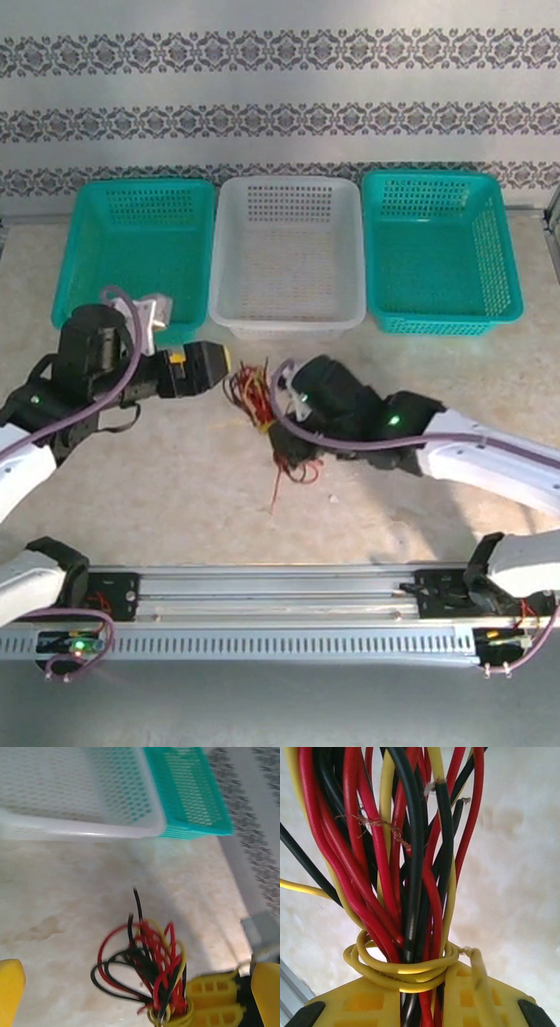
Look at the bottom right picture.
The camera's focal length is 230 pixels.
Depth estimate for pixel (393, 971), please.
6.8 cm
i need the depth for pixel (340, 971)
26.4 cm
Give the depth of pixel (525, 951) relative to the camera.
20.2 cm
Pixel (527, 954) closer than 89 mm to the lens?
no
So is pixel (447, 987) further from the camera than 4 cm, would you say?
yes
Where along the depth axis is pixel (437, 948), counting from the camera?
8.0 cm
